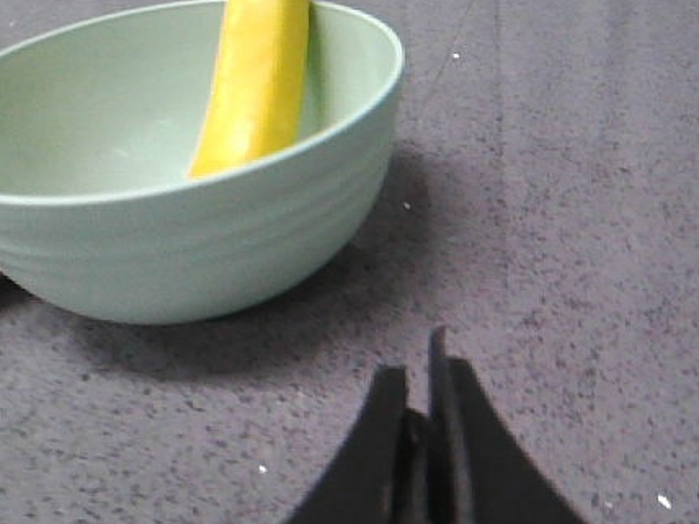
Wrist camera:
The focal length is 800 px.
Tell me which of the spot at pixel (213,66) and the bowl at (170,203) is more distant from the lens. spot at pixel (213,66)
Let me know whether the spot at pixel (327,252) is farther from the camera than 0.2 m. yes
